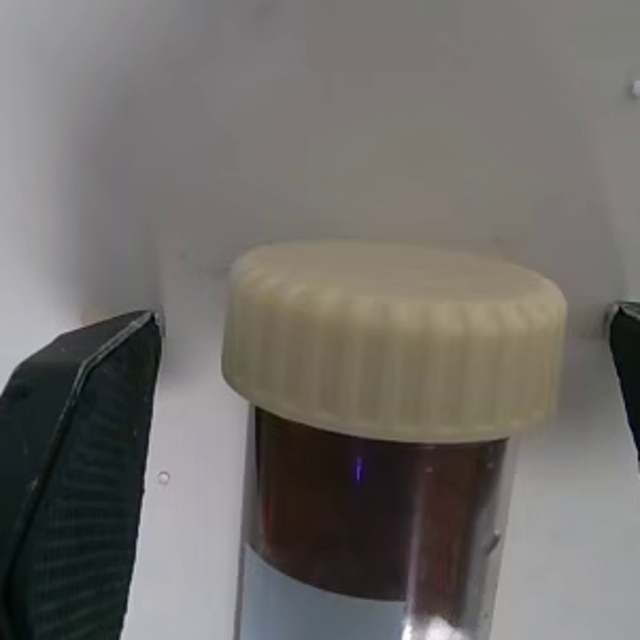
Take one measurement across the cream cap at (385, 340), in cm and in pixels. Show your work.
True size ≈ 3.3 cm
Edge pixels: (224, 330), (561, 352)
Size in pixels = √((561 − 224)² + (352 − 330)²) = 338 px
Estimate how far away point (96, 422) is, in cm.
7.5
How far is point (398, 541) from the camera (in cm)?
8.0
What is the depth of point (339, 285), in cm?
7.8
